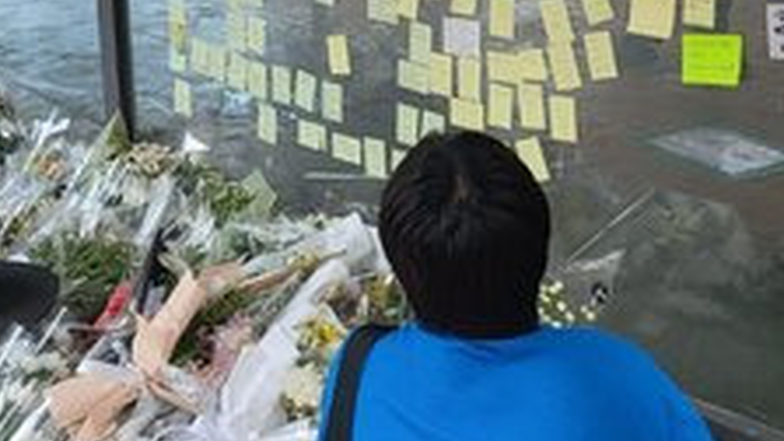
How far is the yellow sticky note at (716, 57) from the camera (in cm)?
306.1
